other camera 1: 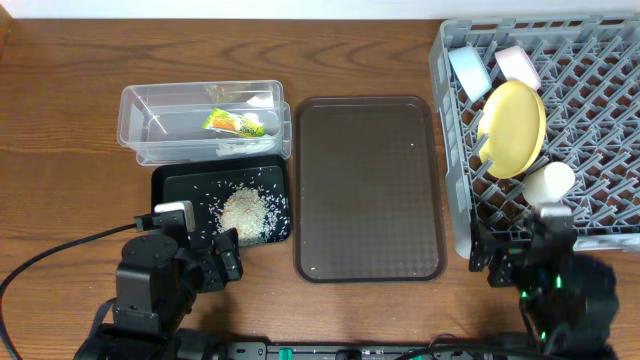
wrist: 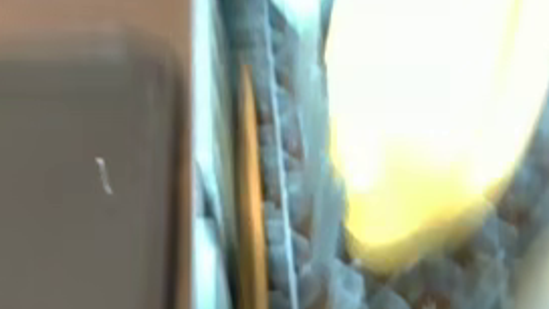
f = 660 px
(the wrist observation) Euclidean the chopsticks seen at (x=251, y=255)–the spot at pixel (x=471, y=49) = 0.145 meters.
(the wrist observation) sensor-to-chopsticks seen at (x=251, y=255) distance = 0.334 meters.
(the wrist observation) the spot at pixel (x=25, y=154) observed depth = 0.401 meters.
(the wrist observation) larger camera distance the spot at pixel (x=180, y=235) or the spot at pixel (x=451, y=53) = The spot at pixel (x=180, y=235).
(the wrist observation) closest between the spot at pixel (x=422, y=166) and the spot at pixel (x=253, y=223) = The spot at pixel (x=422, y=166).
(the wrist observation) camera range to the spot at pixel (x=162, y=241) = 0.360 meters.
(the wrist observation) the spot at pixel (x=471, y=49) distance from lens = 0.253 meters.
